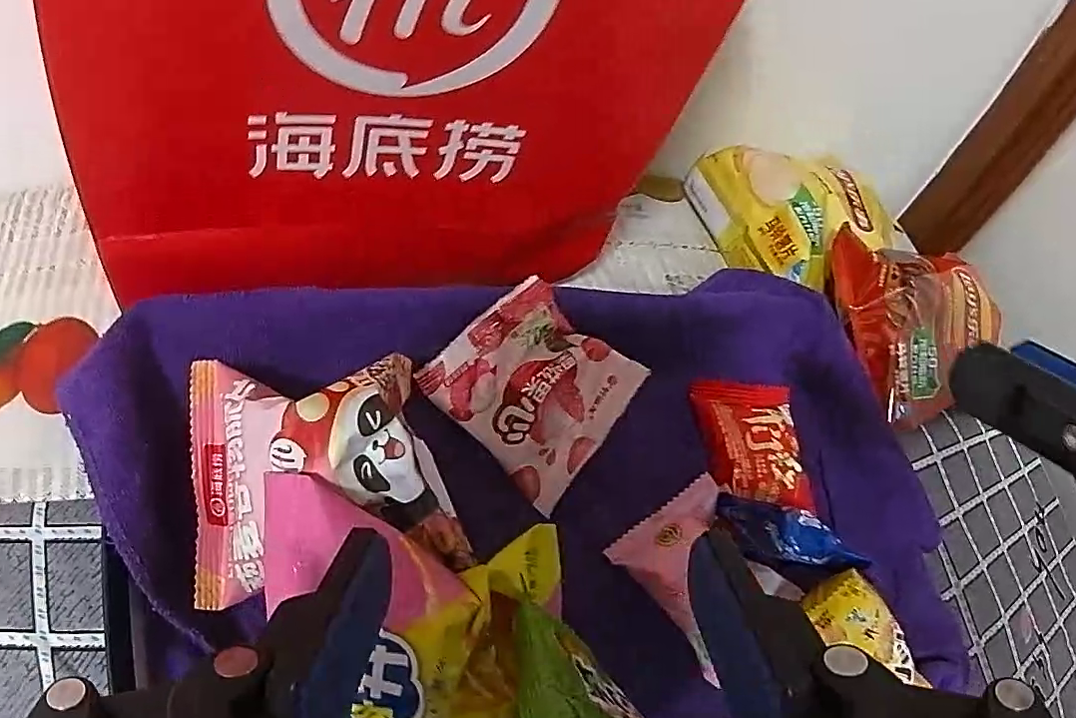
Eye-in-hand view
[request] If this photo were rotated a quarter turn anticlockwise, which part would the yellow chip bag at (x=791, y=221) end up in, top or bottom?
[reply] top
[request] Lowering the maximum range of a depth filter until one of the pink-and-yellow packet at (x=441, y=650) or the lychee packet at (x=531, y=390) is dropped, which goes first?
[reply] the lychee packet
[request] Suppose a toy car drives from the purple cloth at (x=830, y=390) straight to the photo's right side. Does it have to cross the middle of the photo?
[reply] no
[request] If y grows downward from the top of the photo, does the lychee packet at (x=531, y=390) have a bigger y than the pink-and-yellow packet at (x=441, y=650)?
[reply] no
[request] If the image were rotated by four quarter turns, would the purple cloth at (x=830, y=390) sit on the right or left?
[reply] right
